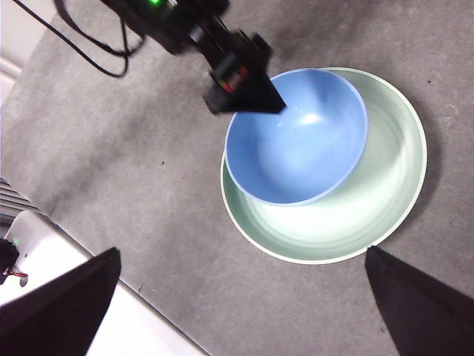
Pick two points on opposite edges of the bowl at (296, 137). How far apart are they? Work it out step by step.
Real span ≈ 13.2 cm
Opposite edges: (243, 192), (352, 85)
Span in pixels = √((352 - 243)² + (192 - 85)²) = 153 px
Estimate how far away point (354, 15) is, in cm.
38.2
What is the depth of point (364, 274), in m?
0.298
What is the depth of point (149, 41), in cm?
54.0
